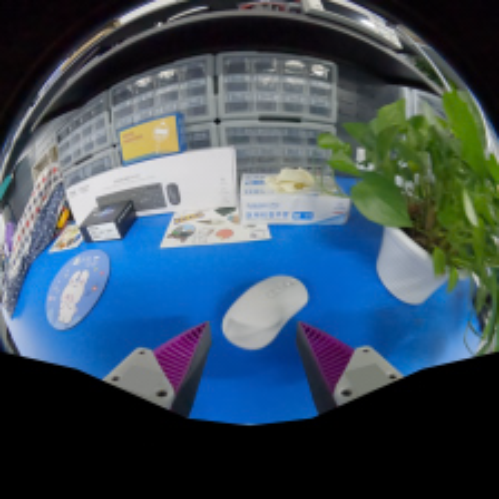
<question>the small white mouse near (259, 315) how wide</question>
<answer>58 mm.</answer>
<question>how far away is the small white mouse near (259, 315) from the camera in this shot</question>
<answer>199 mm.</answer>
